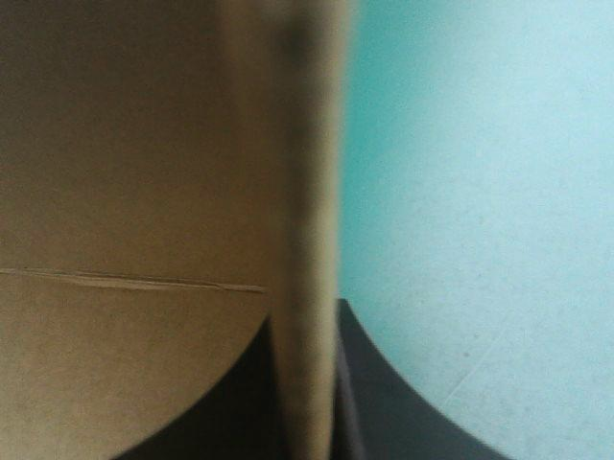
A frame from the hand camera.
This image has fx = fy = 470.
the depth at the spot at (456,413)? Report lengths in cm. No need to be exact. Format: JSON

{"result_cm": 21}

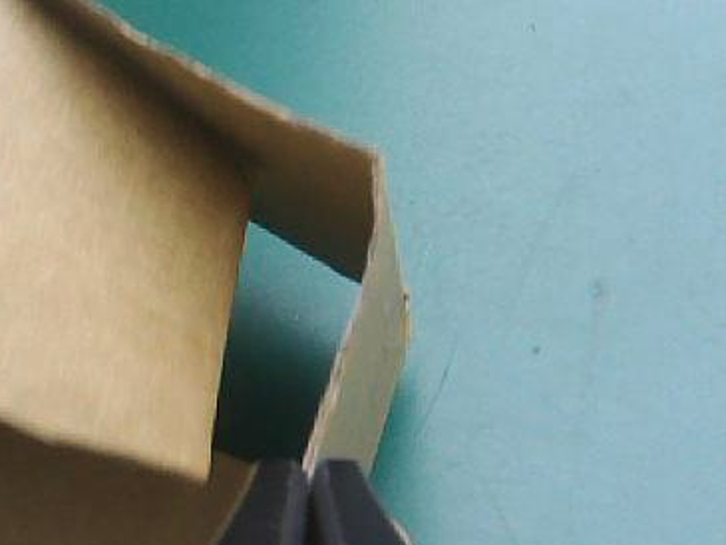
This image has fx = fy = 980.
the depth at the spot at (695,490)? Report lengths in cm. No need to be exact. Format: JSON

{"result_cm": 37}

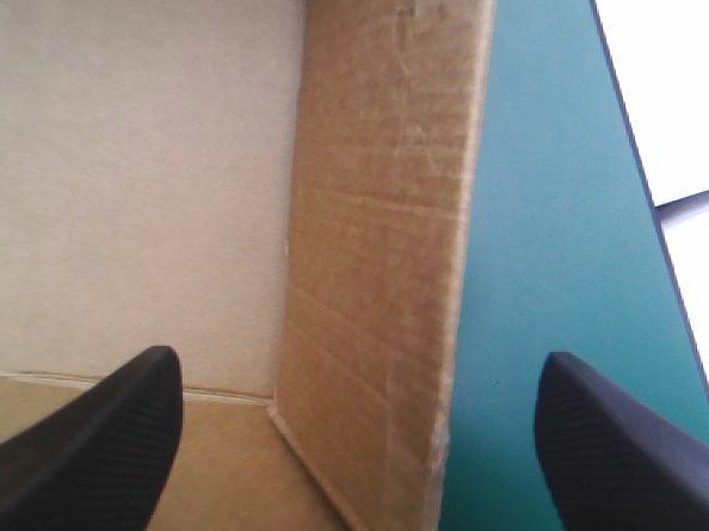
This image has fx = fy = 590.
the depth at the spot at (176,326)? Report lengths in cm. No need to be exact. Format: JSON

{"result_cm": 24}

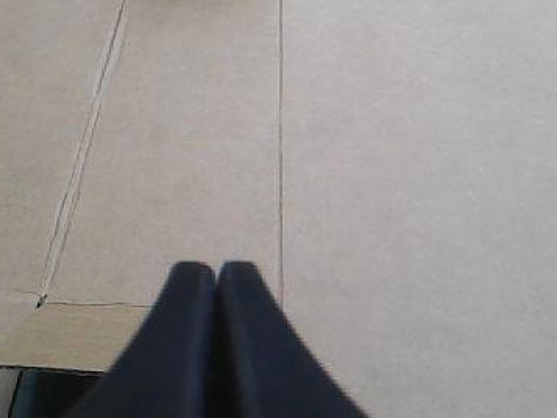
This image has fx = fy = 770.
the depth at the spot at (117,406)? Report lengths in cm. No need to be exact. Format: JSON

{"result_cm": 8}

